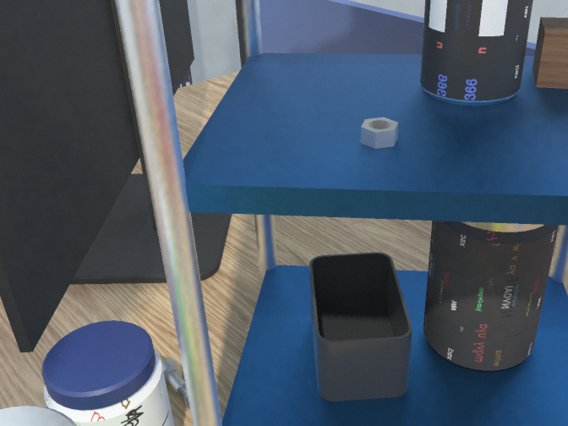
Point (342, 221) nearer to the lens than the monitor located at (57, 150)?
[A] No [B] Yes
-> A
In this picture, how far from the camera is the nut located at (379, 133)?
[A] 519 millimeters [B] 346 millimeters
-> B
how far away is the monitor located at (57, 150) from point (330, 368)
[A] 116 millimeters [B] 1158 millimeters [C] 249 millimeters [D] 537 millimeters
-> C
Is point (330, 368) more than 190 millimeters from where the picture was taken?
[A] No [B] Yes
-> B
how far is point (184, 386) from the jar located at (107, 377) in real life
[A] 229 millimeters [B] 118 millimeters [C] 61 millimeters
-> B
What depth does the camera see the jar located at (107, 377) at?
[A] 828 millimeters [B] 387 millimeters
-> B
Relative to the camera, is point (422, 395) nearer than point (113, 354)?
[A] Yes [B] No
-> B
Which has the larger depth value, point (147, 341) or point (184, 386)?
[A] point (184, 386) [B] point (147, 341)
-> A
